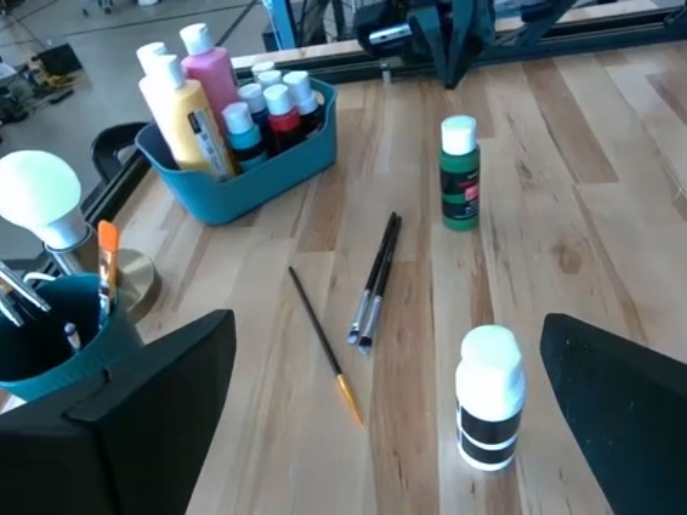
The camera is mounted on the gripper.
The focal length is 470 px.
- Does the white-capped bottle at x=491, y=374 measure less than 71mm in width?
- yes
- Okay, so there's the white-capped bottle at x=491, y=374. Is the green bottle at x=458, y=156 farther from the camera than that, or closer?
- farther
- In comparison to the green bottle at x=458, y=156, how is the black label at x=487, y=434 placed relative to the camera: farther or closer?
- closer
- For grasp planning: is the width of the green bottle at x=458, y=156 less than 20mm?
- no
